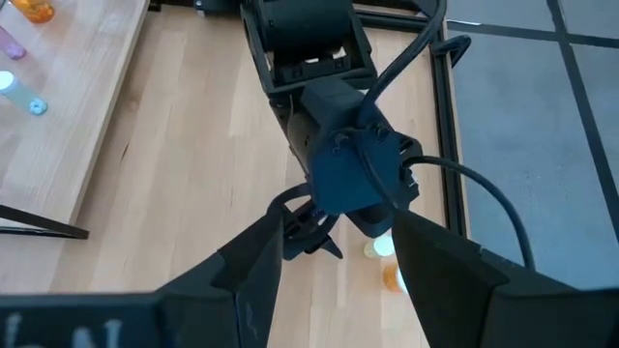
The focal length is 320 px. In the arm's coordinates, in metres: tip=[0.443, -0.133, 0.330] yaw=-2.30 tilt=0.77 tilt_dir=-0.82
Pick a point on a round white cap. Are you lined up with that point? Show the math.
Round white cap: at (383, 252)
Spot straight below the gripper: (293, 286)
Offset right in the image: about 0.106 m
Offset up in the image: about 0.036 m
Image right, in the arm's axes = (cos(yaw), sin(yaw)) = (cos(-2.30), sin(-2.30)) = (-0.666, -0.746)
Image up, in the arm's axes = (-sin(yaw), cos(yaw)) = (0.746, -0.666)
Move = offset right * image right + offset up * image up = 0.106 * (-0.666, -0.746) + 0.036 * (0.746, -0.666) = (-0.044, -0.103) m
Goal = tip + move = (0.443, -0.133) + (-0.044, -0.103) = (0.399, -0.236) m
Length of the move = sqrt((-0.044)^2 + (-0.103)^2) = 0.112 m
Lined up (within 0.02 m)? 0.112 >= 0.02, so no
